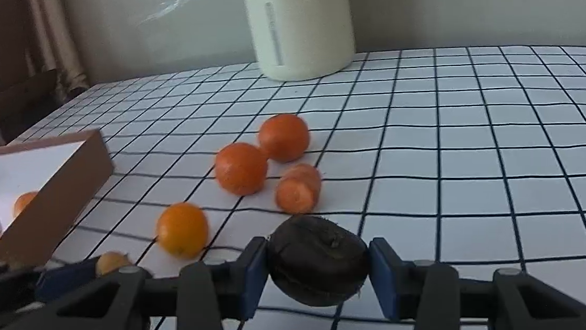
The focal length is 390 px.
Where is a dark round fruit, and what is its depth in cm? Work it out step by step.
Position in the image: (318, 262)
Edges: (269, 237), (361, 286)
Size in pixels = √((361 - 269)² + (286 - 237)²) = 104 px
True size ≈ 3.5 cm
Distance = focal length × true size / size in pixels = 390 × 3.5 / 104 = 13.1 cm
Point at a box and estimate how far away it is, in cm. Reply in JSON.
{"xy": [3, 172], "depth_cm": 37.1}
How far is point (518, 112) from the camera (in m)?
0.331
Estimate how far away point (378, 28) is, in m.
0.567
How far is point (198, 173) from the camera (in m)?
0.333
